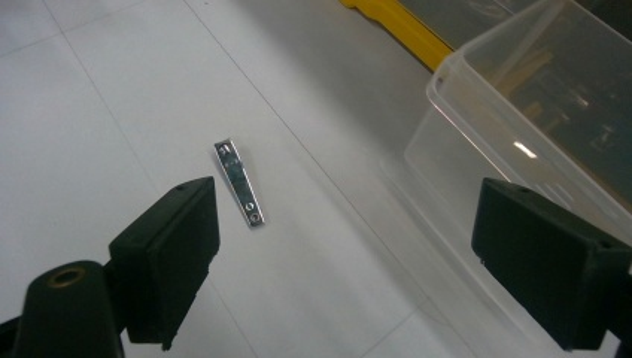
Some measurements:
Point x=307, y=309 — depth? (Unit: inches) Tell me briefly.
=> Looks like 7.0 in.
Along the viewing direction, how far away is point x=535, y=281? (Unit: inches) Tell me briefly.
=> 2.9 in, roughly.
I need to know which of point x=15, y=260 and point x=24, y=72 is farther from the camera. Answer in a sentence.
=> Point x=24, y=72 sits farther back.
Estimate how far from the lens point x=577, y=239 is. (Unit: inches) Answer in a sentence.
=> It's about 2.5 in away.
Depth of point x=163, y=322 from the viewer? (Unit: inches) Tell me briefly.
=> Somewhere near 2.6 in.
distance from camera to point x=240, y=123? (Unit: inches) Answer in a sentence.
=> It's 8.7 in away.
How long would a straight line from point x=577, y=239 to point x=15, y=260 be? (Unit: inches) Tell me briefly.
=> Looks like 9.8 in.
